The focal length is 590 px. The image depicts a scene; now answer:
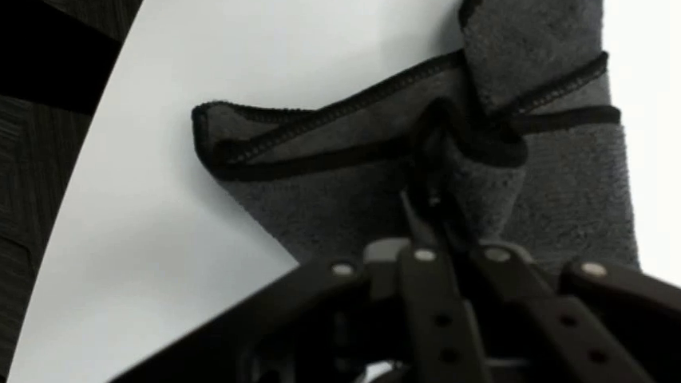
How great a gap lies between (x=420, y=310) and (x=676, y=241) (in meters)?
0.18

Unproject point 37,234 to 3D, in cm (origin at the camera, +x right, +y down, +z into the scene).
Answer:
(-57.9, 8.3, 110.1)

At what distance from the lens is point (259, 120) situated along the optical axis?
213 mm

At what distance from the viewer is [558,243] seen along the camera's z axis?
19.0cm

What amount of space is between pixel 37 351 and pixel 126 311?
45 mm

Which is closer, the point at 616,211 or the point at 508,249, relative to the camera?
the point at 508,249

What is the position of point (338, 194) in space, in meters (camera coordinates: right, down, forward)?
(-0.001, 0.001, 0.200)

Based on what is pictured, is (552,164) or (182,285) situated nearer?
(552,164)

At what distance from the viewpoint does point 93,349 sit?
255 millimetres

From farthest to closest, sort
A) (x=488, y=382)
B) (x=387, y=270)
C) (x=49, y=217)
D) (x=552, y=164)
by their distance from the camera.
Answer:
(x=49, y=217) → (x=552, y=164) → (x=387, y=270) → (x=488, y=382)

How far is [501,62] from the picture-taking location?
19.5cm

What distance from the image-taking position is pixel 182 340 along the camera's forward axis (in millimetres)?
99

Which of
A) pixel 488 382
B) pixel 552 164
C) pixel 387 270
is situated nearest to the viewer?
pixel 488 382

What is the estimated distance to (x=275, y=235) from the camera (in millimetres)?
207

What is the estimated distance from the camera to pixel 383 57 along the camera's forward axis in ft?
0.81

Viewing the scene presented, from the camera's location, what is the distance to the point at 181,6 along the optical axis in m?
0.25

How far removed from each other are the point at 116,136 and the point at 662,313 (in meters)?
0.22

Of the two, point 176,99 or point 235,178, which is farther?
point 176,99

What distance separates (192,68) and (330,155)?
0.09 metres

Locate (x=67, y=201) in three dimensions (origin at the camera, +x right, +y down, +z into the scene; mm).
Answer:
(-122, 4, 257)

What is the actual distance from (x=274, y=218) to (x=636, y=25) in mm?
165

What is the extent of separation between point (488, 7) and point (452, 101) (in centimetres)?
3.3

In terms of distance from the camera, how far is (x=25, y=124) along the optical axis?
1.10 m
